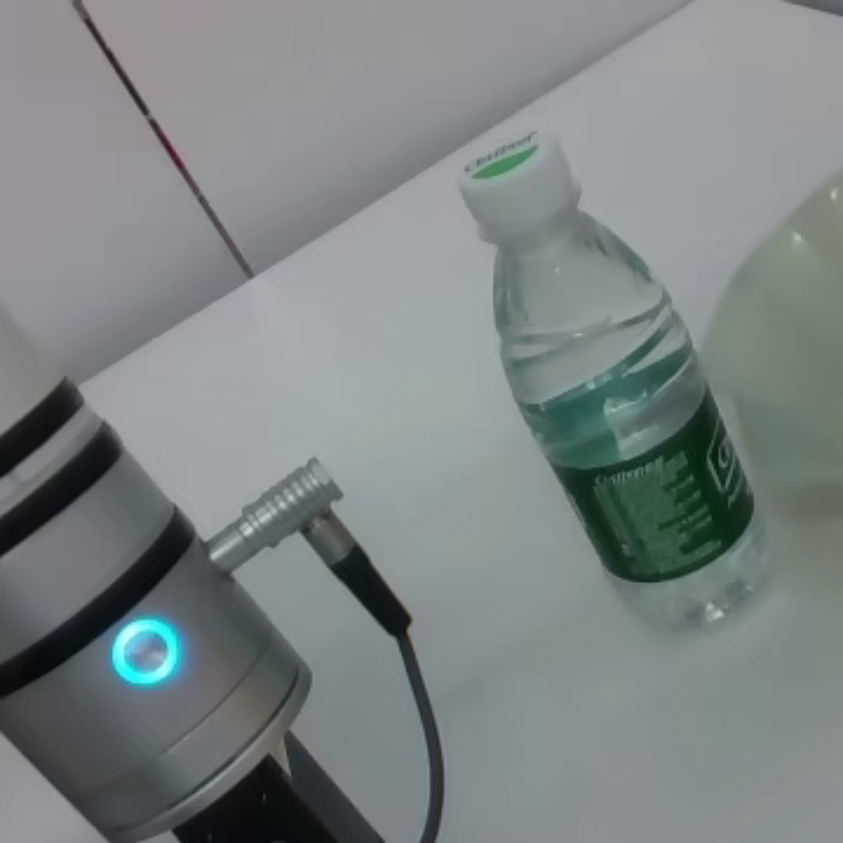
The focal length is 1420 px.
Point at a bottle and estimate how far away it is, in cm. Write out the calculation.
Position in the image: (597, 346)
Opposite edges: (527, 424), (691, 342)
Span in pixels = √((691 − 527)² + (424 − 342)²) = 183 px
Actual span ≈ 5.9 cm
Depth = focal length × actual span / span in pixels = 1420 × 5.9 / 183 = 45.8 cm
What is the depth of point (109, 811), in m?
0.307
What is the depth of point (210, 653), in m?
0.308
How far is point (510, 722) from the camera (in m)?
0.506
